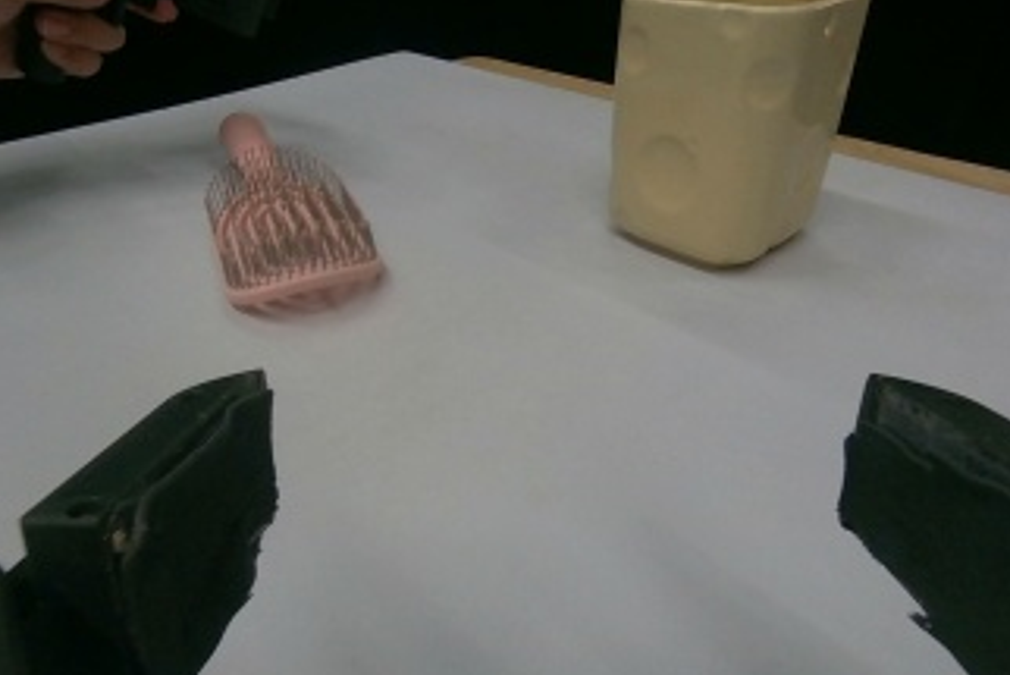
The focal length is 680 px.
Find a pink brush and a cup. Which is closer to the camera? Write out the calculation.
Pink brush: at (296, 252), depth ~ 30.7 cm
Cup: at (735, 61), depth ~ 25.6 cm
Depths: 25.6 < 30.7
Closer to the camera: cup
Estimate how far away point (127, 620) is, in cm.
6.2
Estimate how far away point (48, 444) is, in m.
0.236
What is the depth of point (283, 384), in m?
0.257
